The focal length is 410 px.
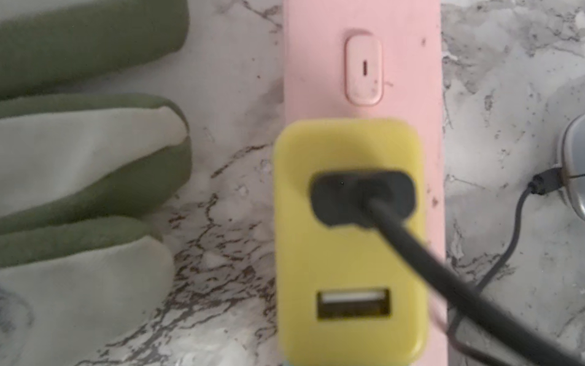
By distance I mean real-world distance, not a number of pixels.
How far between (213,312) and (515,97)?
0.537 ft

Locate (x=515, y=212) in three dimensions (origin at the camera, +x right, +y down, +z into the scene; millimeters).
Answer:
(108, 13, 190)

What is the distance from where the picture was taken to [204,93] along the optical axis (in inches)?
5.32

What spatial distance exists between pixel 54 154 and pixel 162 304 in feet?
0.167

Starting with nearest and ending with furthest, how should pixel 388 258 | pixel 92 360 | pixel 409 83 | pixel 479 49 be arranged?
pixel 388 258, pixel 409 83, pixel 92 360, pixel 479 49

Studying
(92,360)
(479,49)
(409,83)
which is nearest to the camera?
(409,83)

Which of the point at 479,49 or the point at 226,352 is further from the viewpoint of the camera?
the point at 479,49

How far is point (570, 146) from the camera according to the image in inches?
7.49

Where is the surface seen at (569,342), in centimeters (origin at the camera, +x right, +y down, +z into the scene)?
(14.4, 7.7, 20.4)

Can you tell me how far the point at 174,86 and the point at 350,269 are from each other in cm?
8.9

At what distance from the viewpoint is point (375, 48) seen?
0.104 m

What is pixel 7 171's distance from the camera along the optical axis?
108mm

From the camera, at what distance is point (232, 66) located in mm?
138

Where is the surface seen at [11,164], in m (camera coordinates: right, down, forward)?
(-0.067, -0.005, 0.108)

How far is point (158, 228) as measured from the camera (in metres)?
0.132

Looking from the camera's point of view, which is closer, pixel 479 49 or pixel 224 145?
pixel 224 145

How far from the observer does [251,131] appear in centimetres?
14.1

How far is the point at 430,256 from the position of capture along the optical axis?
0.060 metres

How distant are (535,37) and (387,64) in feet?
0.460

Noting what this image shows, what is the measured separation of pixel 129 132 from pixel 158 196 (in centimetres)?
1.8

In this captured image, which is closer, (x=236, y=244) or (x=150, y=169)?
(x=150, y=169)

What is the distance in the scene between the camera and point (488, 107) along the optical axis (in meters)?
0.183

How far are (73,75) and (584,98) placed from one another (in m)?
0.240
